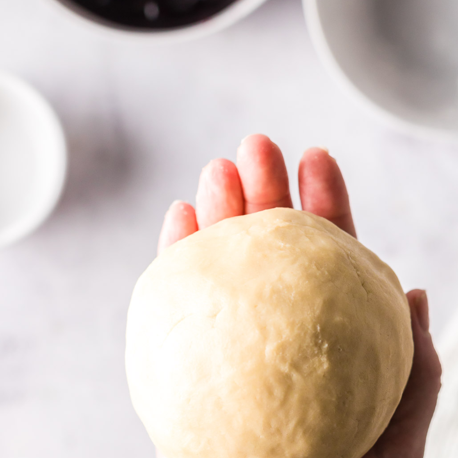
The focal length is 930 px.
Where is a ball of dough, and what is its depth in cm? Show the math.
Location: (268, 352)
Endpoints: (153, 439), (383, 263)
Span in pixels = sqrt((383 - 153)^2 + (439 - 263)^2) = 290 px
Physical span ≈ 10.5 cm
Depth = focal length * physical span / span in pixels = 930 * 10.5 / 290 = 33.7 cm
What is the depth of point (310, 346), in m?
0.331
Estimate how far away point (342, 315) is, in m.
0.335
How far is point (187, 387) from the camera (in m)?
0.337
